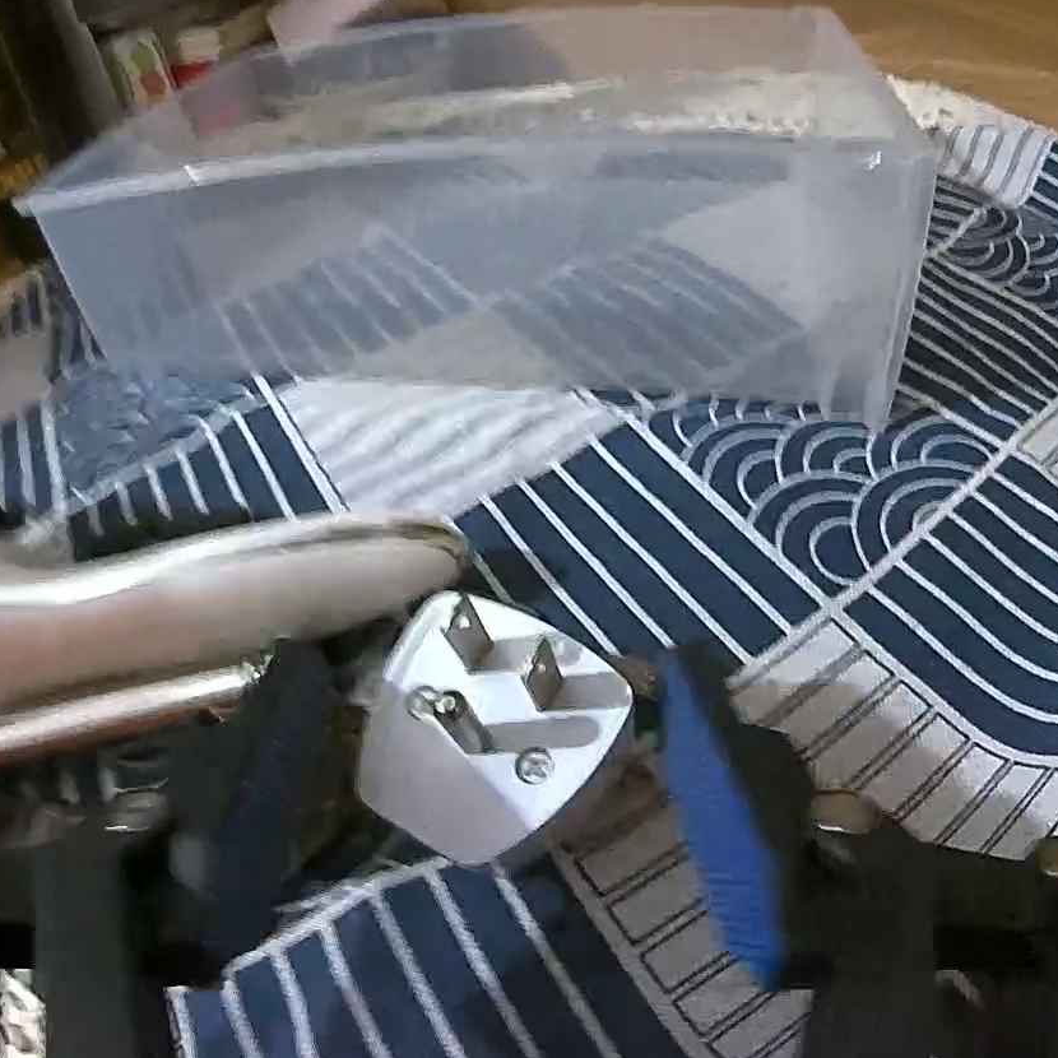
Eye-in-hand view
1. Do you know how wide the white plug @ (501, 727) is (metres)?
0.036
